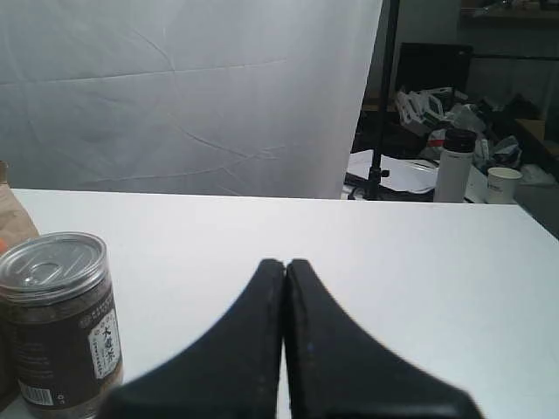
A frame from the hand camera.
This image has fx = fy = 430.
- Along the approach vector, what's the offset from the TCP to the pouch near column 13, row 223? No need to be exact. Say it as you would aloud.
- Twenty-two centimetres.
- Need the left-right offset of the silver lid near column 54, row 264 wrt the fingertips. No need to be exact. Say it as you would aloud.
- Left: fifteen centimetres.
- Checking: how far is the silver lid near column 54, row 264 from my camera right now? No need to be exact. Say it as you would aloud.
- Thirty centimetres.
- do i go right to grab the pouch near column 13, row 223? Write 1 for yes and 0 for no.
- 0
